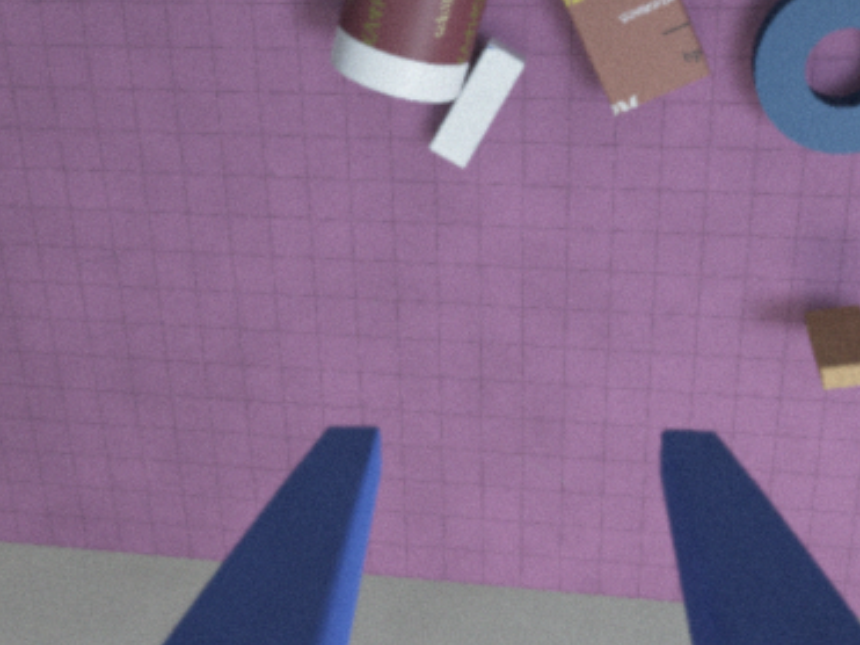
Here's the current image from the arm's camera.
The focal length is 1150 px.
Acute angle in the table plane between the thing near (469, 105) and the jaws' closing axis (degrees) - 60 degrees
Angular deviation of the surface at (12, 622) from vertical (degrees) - 0 degrees
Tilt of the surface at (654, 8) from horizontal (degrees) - 0 degrees
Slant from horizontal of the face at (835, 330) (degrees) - 90 degrees
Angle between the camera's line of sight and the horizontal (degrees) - 62 degrees
